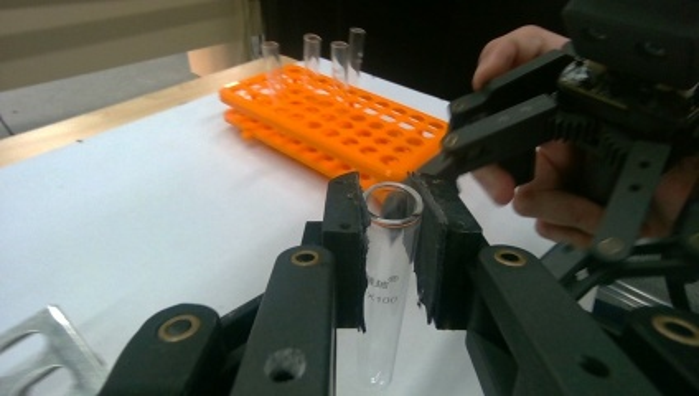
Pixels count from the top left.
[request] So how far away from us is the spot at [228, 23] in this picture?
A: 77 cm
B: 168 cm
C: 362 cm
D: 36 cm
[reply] B
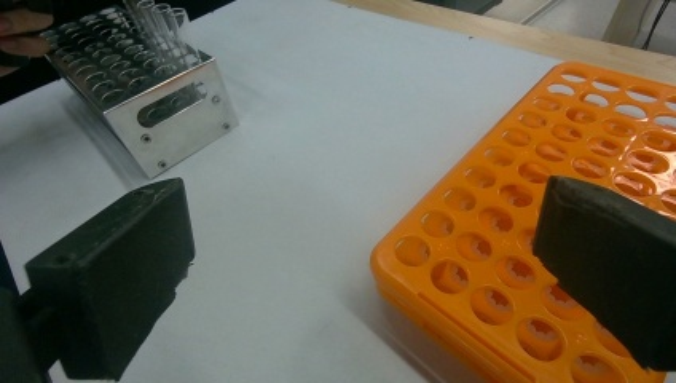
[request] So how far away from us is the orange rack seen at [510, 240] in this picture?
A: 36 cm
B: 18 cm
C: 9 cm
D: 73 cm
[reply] B
